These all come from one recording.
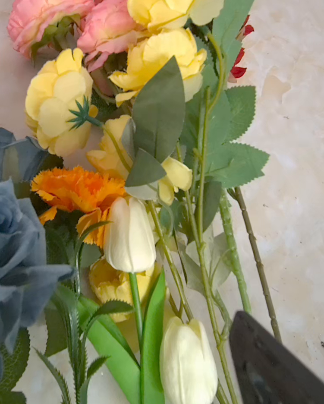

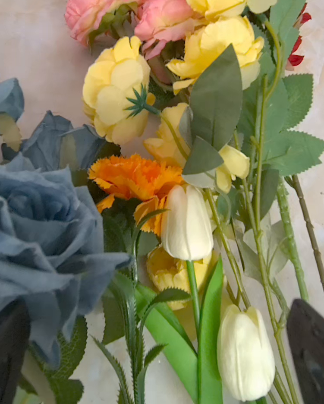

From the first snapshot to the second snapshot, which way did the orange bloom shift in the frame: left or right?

right

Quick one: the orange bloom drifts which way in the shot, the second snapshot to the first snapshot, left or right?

left

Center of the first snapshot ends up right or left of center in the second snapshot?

right

